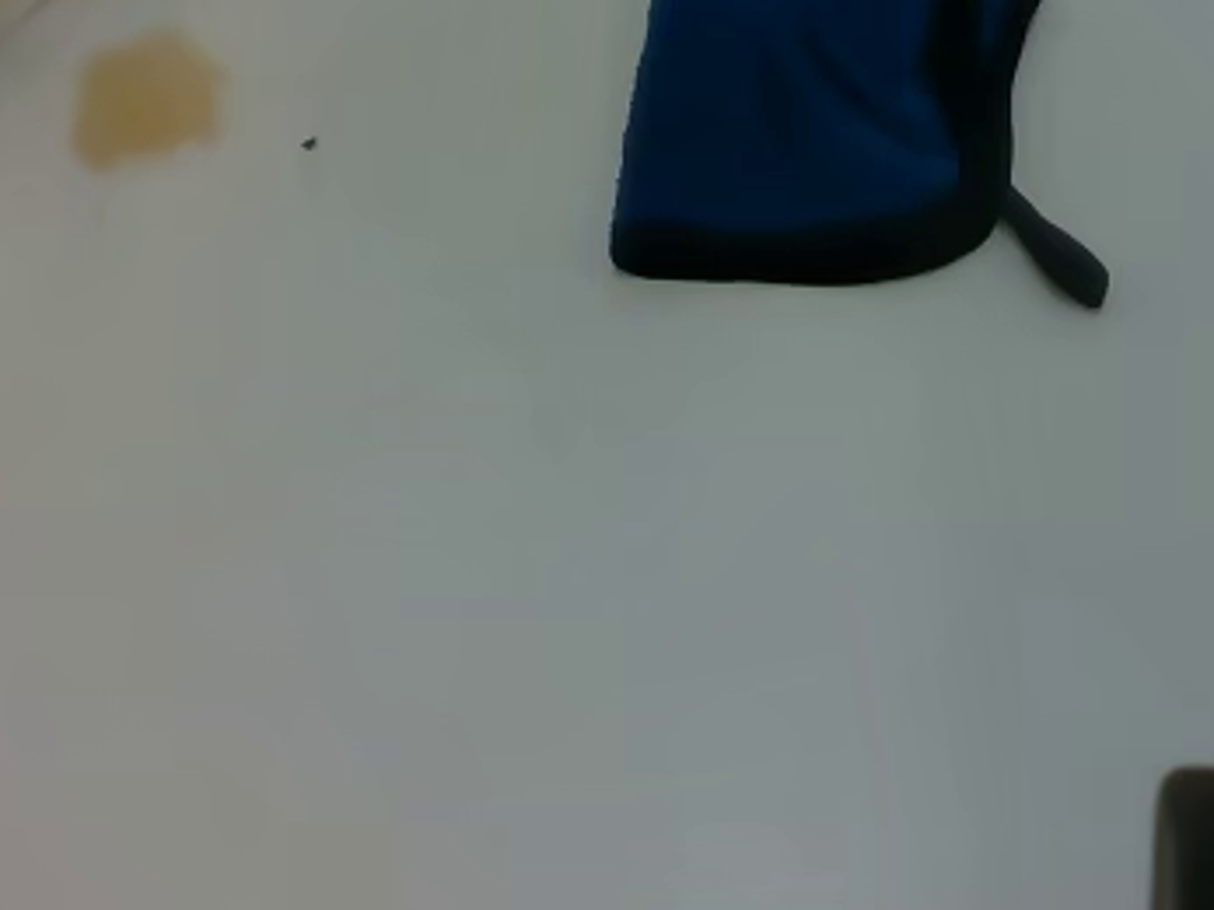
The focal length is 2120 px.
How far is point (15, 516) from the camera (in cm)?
52.9
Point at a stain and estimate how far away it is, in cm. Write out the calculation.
Position in the image: (152, 92)
Edges: (78, 118), (221, 74)
Size in the image = √((221 − 78)² + (118 − 74)²) = 150 px
Real size ≈ 4.1 cm
Distance = focal length × real size / size in the image = 2120 × 4.1 / 150 = 57.9 cm
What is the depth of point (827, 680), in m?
0.498
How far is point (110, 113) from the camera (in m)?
0.598
